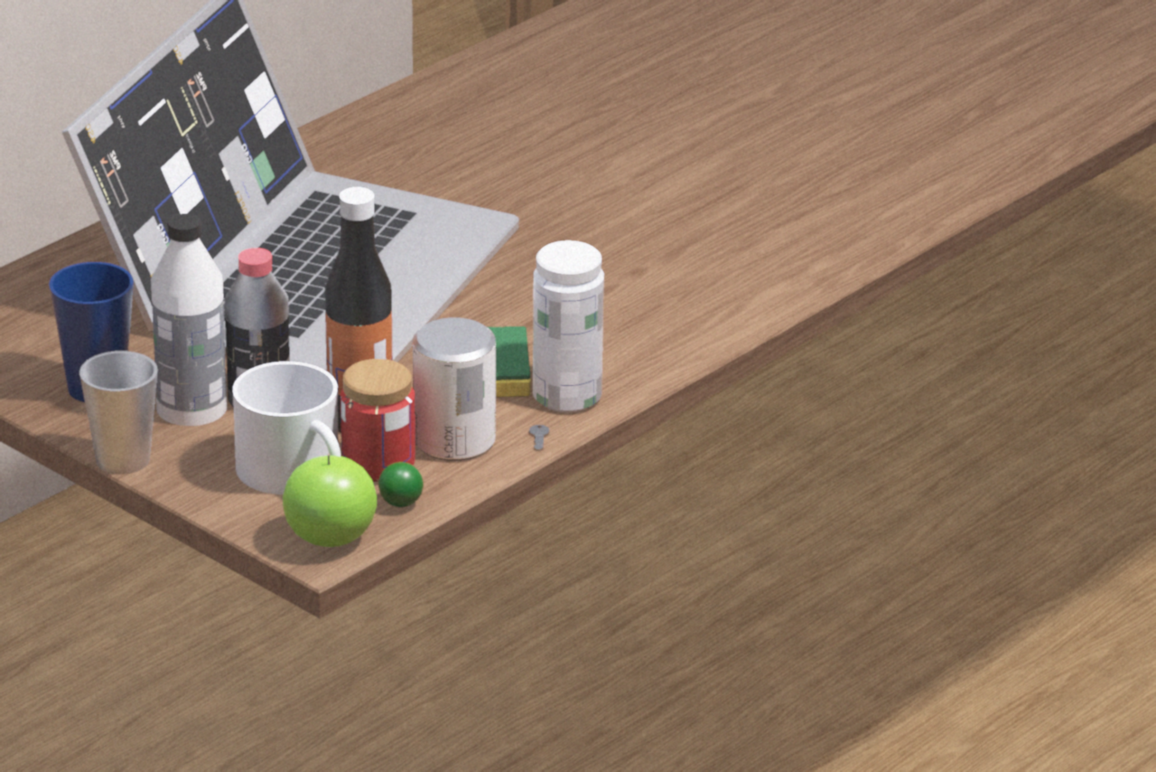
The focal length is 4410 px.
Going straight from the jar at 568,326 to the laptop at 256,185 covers 0.47 m.
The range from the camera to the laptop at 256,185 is 4.30 m.
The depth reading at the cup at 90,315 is 3.97 m.
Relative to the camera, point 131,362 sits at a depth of 3.93 m.
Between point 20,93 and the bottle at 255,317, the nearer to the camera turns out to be the bottle at 255,317.
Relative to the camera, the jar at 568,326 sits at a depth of 3.97 m.
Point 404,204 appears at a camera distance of 4.33 m.
